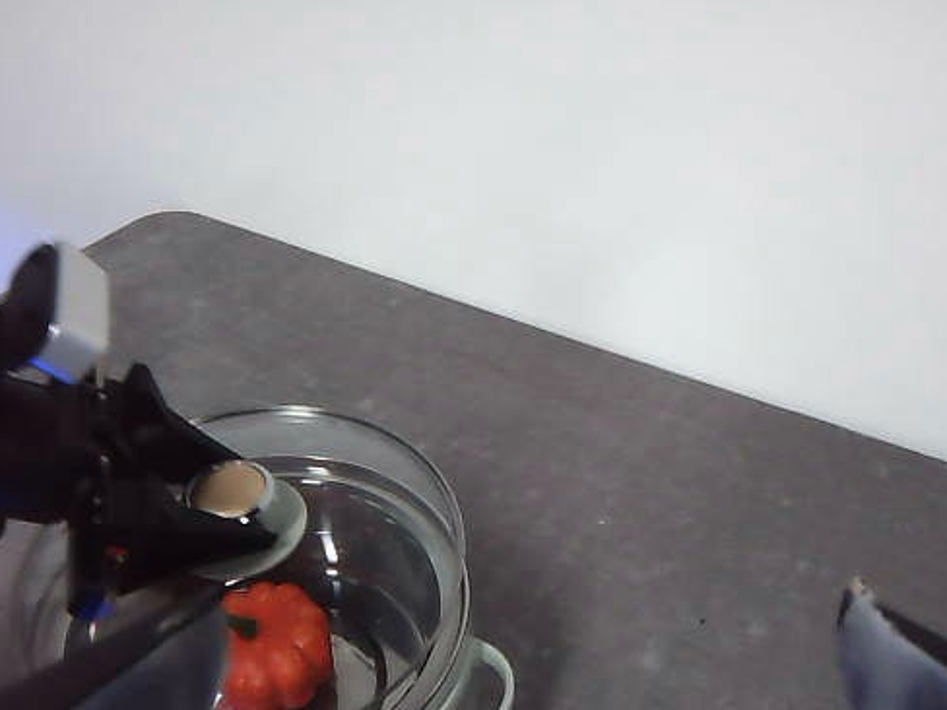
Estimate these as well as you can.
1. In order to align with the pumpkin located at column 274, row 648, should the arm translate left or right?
left
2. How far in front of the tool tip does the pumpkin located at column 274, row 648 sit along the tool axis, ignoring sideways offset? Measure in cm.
about 30.1cm
